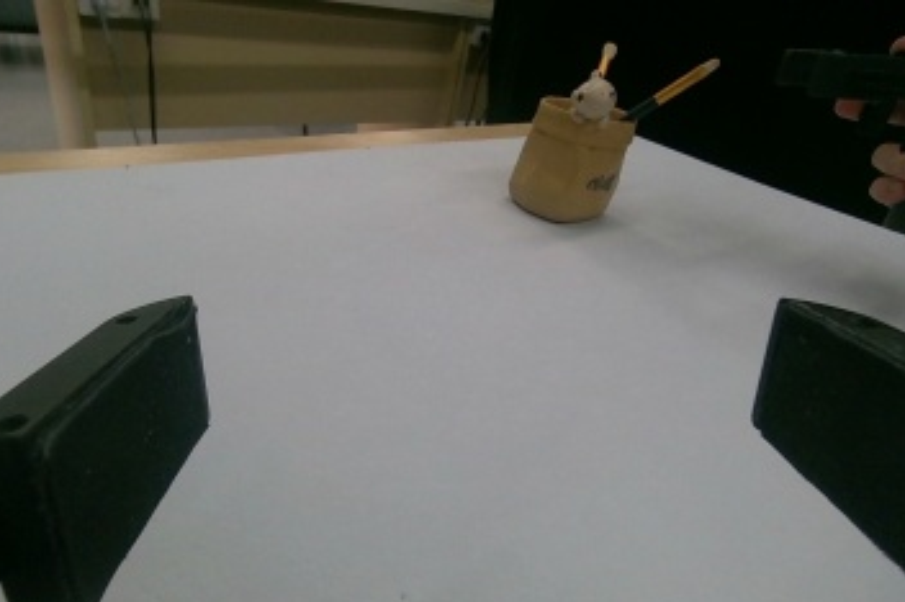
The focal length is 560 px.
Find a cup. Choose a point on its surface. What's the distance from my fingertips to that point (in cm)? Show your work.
Where the fingertips would meet: at (472, 340), depth: about 11.2 cm
Cup: at (564, 183), depth: about 40.0 cm
Ahead = object depth - fingertip depth = 40.0 - 11.2 = 28.8 cm
Right of the fingertips: about 9.4 cm
Down from the fingertips: about -9.5 cm
Straight-line distance = sqrt(ahead^2 + right^2 + down^2) = sqrt(28.8^2 + 9.4^2 + (-9.5)^2) = 31.7 cm
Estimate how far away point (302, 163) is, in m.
0.441
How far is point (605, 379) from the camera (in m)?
0.262
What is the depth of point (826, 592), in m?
0.181
